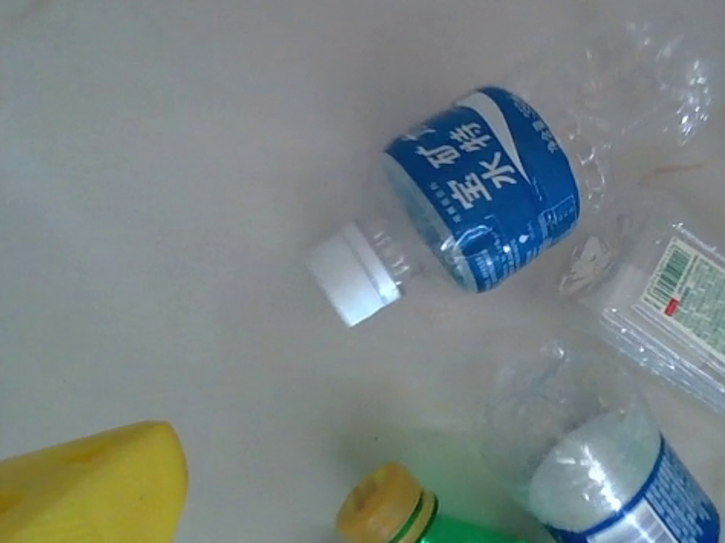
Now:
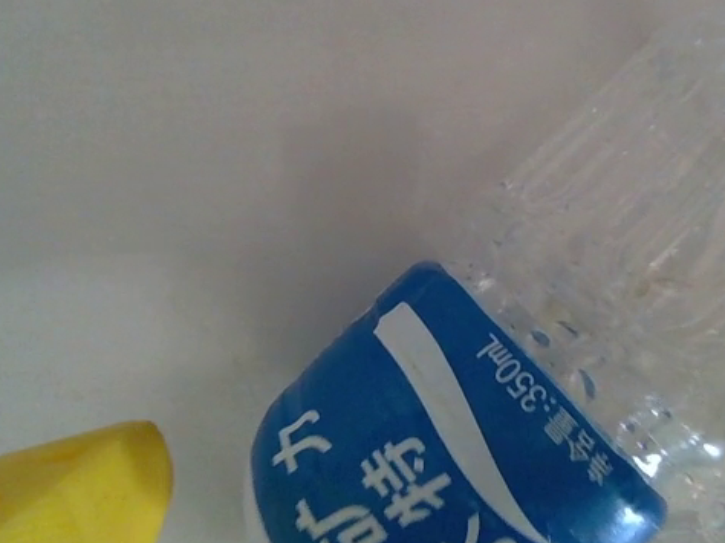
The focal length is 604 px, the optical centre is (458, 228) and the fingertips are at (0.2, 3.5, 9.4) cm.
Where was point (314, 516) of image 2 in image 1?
[426, 149]
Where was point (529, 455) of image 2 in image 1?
[524, 131]
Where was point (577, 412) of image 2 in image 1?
[546, 123]
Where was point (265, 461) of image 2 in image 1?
[399, 141]
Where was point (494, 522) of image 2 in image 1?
[506, 157]
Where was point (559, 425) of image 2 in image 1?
[538, 125]
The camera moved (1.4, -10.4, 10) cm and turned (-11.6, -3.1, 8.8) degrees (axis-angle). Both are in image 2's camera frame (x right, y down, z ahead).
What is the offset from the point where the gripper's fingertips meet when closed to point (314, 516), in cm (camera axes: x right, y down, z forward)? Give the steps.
Same point in image 1: (426, 149)
Lens distortion: small
With the camera's turn undone = (426, 149) rotated by (11.6, 3.1, -8.8) degrees = (436, 24)
Parallax in y = 24 − 516 = -492 px
Pixels from centre = 24 − 228 = -204 px
Depth = (focal length × move down − pixels from centre × move ahead) ÷ parallax = (604 × (-10.4) − (-204) × 10) ÷ (-492) = (-6281.6 − (-2040)) ÷ (-492) = -4241.6 ÷ (-492) = 8.6 cm
Right of the camera = (x − centre x) × depth ÷ focal length = (314 − 458) × 8.6 ÷ 604 = -2.1 cm
Down from the camera = (y − centre y) × depth ÷ focal length = (516 − 228) × 8.6 ÷ 604 = 4.1 cm
Offset = (right, down, depth) − fingertips = (-2.1, 4.1, 8.6) − (0.2, 3.5, 9.4) = (-2.3, 0.6, -0.8) cm
Between the fingers? maybe
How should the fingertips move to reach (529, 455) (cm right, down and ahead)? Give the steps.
Same point in image 1: (524, 131)
Lens distortion: small
With the camera's turn undone = (524, 131) rotated by (11.6, 3.1, -8.8) degrees = (536, -14)
Parallax in y = -14 − 455 = -469 px
Pixels from centre = -14 − 228 = -242 px
Depth = (focal length × move down − pixels from centre × move ahead) ÷ parallax = (604 × (-10.4) − (-242) × 10) ÷ (-469) = (-6281.6 − (-2420)) ÷ (-469) = -3861.6 ÷ (-469) = 8.2 cm
Right of the camera = (x − centre x) × depth ÷ focal length = (529 − 458) × 8.2 ÷ 604 = 1.0 cm
Down from the camera = (y − centre y) × depth ÷ focal length = (455 − 228) × 8.2 ÷ 604 = 3.1 cm
Offset = (right, down, depth) − fingertips = (1.0, 3.1, 8.2) − (0.2, 3.5, 9.4) = (0.8, -0.4, -1.2) cm
Between the fingers? yes
